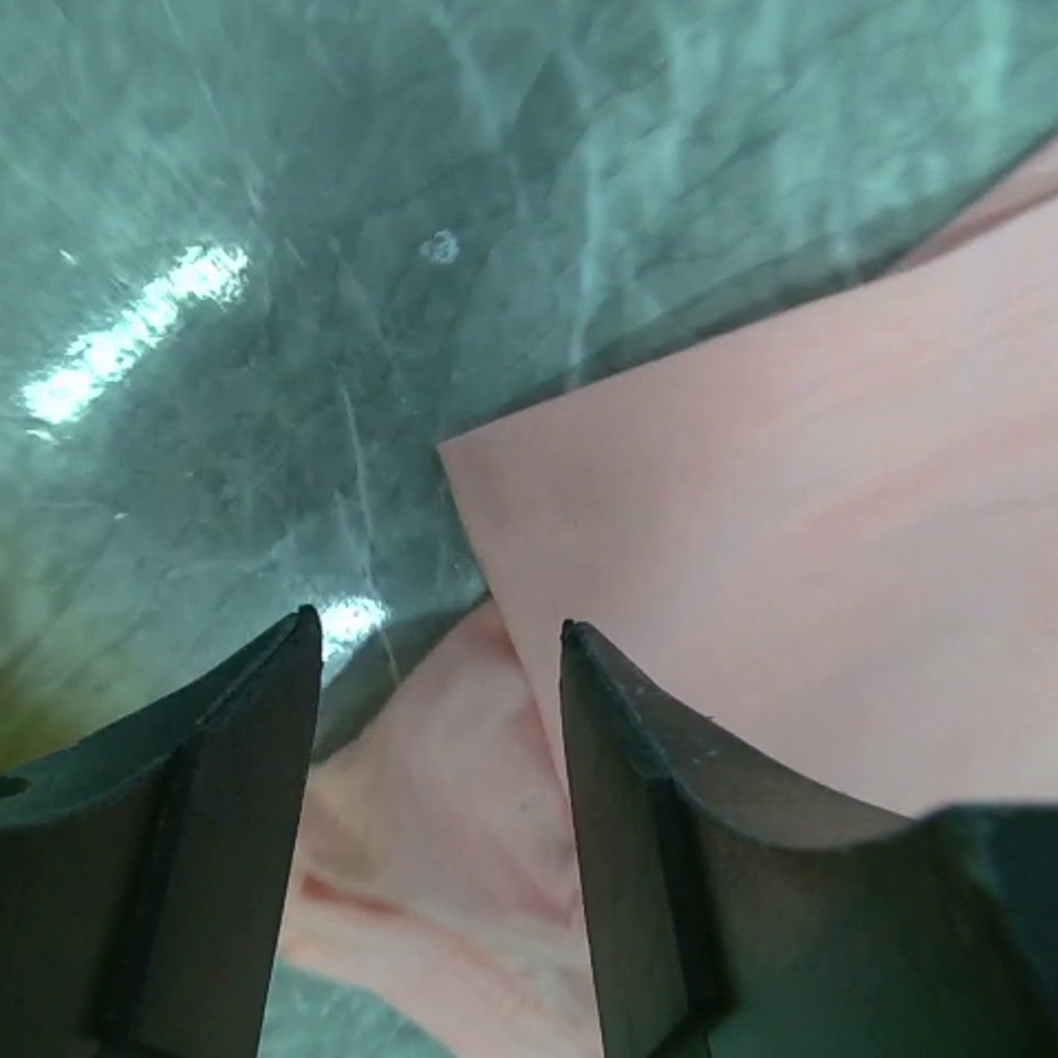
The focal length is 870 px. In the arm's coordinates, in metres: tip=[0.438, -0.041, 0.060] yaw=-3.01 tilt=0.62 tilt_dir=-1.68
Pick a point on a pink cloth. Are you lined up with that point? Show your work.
Pink cloth: at (880, 516)
Going straight down, the gripper lands at: (416, 561)
Error right in the image ≈ 0.111 m
Error up in the image ≈ 0.006 m
Image right, in the arm's axes = (cos(yaw), sin(yaw)) = (cos(-3.01), sin(-3.01)) = (-0.991, -0.131)
Image up, in the arm's axes = (-sin(yaw), cos(yaw)) = (0.131, -0.991)
Move = error right * image right + error up * image up = 0.111 * (-0.991, -0.131) + 0.006 * (0.131, -0.991) = (-0.109, -0.020) m
Target = tip + move = (0.438, -0.041) + (-0.109, -0.020) = (0.329, -0.061) m
Length of the move = sqrt((-0.109)^2 + (-0.020)^2) = 0.111 m
Lined up (within 0.02 m)? 0.111 >= 0.02, so no
